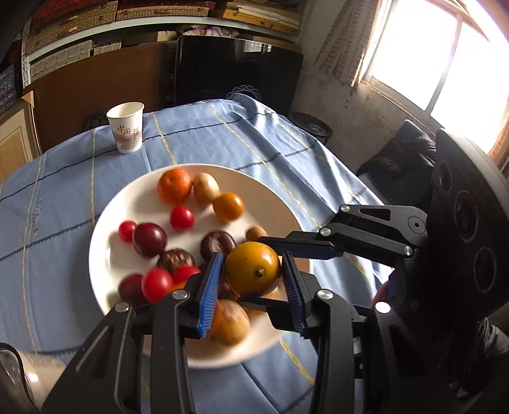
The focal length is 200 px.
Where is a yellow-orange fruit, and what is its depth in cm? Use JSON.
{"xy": [253, 267], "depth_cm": 10.6}
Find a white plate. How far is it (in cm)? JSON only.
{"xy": [105, 255], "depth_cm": 16.9}
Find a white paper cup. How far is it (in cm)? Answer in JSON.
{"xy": [126, 127], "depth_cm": 26.8}
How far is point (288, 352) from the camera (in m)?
0.174
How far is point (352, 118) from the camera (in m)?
1.207
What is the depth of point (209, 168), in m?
0.280
